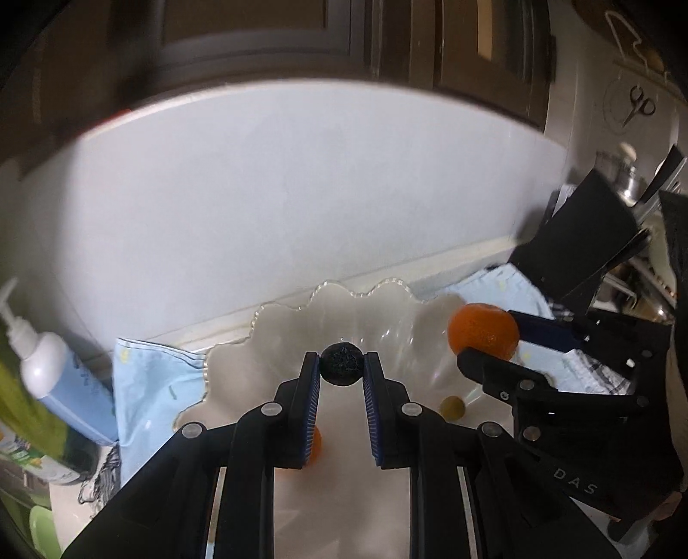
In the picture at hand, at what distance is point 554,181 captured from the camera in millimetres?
369

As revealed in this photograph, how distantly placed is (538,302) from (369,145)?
12.31 inches

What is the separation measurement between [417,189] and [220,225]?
7.24 inches

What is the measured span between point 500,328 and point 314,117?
0.182 metres

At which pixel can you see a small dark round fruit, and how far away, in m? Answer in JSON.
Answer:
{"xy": [341, 363], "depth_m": 0.113}

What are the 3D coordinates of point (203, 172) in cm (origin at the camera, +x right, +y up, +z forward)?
(-9.2, 8.0, 14.6)

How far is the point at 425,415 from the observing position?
0.235 feet

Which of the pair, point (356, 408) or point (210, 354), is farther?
point (356, 408)

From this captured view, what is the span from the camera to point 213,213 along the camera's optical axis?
16.8cm

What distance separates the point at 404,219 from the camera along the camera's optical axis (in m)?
0.256

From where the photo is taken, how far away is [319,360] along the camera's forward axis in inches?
4.55

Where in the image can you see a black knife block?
[580,240]

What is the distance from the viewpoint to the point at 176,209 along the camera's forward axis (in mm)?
152

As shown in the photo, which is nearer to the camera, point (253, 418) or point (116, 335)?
point (253, 418)

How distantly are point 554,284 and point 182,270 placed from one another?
0.474 meters

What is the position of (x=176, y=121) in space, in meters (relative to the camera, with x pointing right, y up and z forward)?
(-0.102, 0.107, 0.115)

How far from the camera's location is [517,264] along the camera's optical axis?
0.374 m

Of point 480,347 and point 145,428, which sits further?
point 145,428

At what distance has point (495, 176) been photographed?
280 mm
